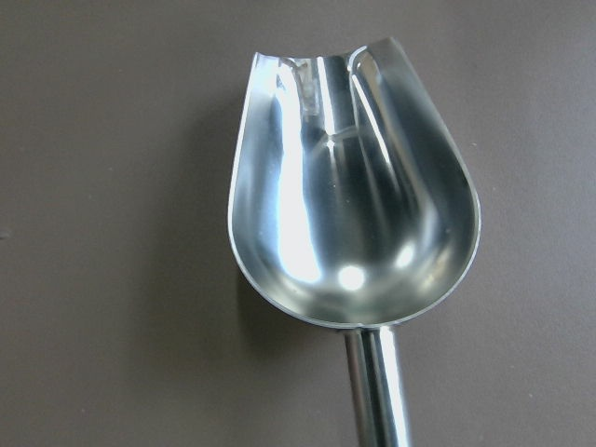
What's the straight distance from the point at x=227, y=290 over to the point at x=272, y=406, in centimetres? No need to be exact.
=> 5
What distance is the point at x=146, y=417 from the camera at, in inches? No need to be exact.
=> 7
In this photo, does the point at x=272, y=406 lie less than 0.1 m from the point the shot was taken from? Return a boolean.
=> false
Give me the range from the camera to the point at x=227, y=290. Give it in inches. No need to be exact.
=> 8
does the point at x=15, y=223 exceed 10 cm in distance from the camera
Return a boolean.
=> true
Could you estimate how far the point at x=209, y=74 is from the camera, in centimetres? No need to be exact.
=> 22
